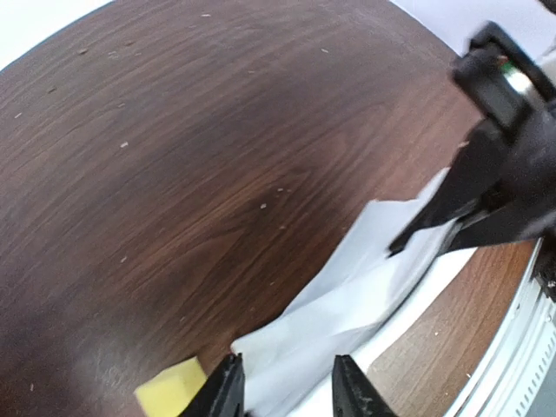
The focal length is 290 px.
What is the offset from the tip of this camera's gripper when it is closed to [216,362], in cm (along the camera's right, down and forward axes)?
(-5.6, 6.2, 11.5)

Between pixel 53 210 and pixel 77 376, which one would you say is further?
pixel 53 210

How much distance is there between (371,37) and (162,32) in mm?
294

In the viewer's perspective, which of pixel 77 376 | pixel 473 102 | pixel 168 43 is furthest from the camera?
pixel 168 43

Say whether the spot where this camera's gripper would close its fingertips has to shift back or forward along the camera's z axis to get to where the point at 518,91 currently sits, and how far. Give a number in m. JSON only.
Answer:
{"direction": "back", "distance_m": 0.021}

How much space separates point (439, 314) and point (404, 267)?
6.21 inches

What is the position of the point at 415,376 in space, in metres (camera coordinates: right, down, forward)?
(0.121, 0.148, 0.227)

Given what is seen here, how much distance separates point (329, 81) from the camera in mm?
316

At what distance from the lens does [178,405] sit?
191mm

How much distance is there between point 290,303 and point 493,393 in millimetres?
258

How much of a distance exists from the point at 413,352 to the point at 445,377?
5.1 centimetres

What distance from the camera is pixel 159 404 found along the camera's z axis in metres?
0.188

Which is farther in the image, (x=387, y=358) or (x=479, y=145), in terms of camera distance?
(x=387, y=358)

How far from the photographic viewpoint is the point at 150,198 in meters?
0.241

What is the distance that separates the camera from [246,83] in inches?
11.65

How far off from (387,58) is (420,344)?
0.360m

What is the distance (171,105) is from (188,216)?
125 mm

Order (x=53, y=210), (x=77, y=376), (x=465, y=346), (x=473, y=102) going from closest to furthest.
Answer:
1. (x=473, y=102)
2. (x=77, y=376)
3. (x=53, y=210)
4. (x=465, y=346)

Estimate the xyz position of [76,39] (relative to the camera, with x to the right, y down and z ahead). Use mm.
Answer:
(-299, -254, 291)

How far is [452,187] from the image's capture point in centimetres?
10.2

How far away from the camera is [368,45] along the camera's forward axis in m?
0.355

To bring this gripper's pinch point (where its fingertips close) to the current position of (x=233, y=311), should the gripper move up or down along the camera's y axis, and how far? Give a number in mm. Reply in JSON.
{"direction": "down", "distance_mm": 22}

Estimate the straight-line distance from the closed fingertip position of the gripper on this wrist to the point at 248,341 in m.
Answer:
0.132

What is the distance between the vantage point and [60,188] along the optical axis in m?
0.228

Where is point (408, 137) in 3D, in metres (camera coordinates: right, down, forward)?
(0.142, -0.091, 0.309)

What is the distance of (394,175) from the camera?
0.945ft
